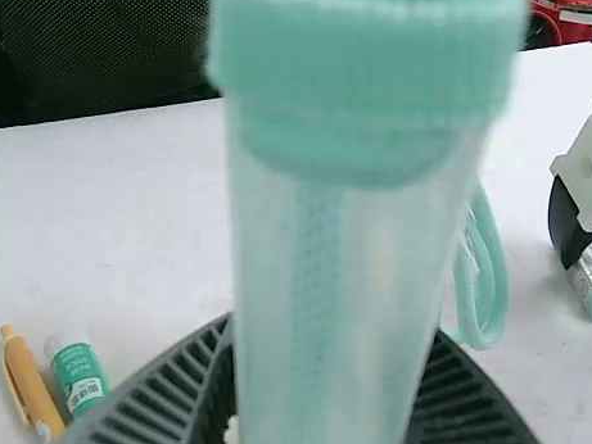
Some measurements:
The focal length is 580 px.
- Are the camera and the point at (141, 172) separated by more than 30 cm?
= yes
- What's the camera's distance to the point at (220, 157) (cm)? Number only.
= 41.4
- Find the depth of the point at (198, 186). Give it in cm. Number only.
= 38.8
- At what distance from the camera does the point at (138, 179) appear (cm)? Number only.
= 39.9
- Distance of the point at (220, 157) relative to the point at (198, 186) (cm)? Number only.
= 3.6
